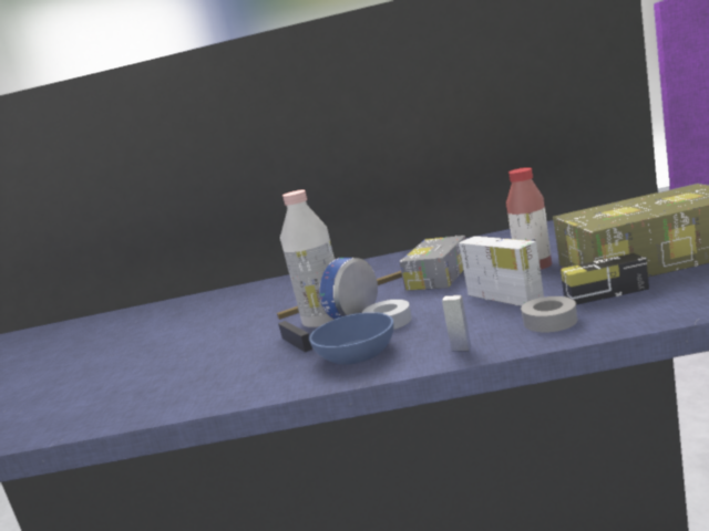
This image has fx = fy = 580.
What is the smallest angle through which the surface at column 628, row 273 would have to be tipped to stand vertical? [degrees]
0°.
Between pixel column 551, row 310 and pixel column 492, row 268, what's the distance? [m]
0.098 m.
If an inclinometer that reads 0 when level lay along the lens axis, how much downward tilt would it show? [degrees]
14°.
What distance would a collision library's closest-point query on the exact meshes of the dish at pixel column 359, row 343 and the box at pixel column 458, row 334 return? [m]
0.067 m.
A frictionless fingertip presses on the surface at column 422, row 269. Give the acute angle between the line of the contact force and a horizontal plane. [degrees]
0°.
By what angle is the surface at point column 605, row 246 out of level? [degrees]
90°.
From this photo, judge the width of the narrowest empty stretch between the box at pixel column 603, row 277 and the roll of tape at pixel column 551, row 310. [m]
0.020 m.
